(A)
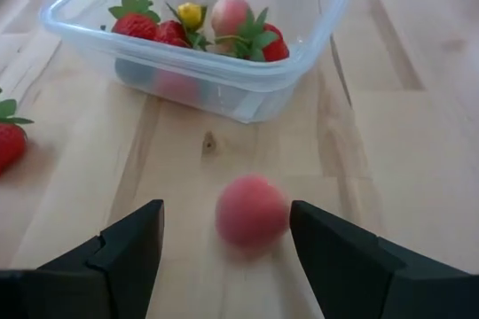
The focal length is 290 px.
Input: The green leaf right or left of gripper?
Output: left
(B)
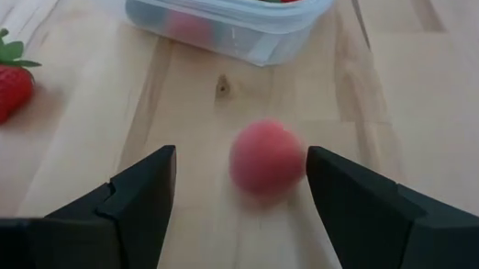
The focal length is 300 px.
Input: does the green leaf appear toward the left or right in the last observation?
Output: left
